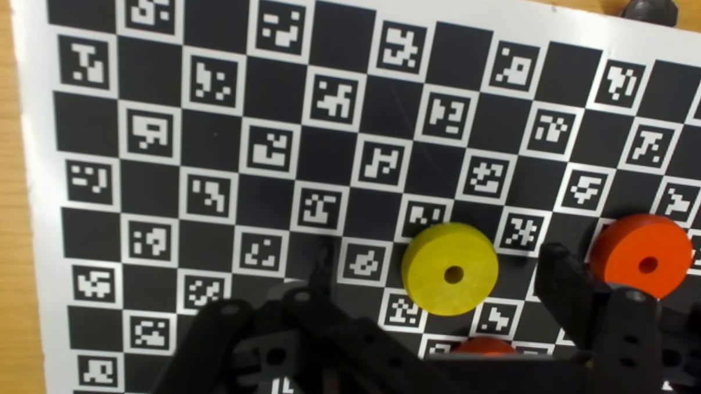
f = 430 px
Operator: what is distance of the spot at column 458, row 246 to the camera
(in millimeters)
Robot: 155 mm.
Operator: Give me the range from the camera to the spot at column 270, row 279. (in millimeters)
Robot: 166 mm.
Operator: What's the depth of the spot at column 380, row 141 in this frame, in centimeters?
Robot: 15.2 cm.
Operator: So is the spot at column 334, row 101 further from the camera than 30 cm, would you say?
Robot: No.
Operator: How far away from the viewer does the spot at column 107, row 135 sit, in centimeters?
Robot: 14.6 cm.
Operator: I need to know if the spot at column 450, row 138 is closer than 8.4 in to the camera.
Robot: Yes.
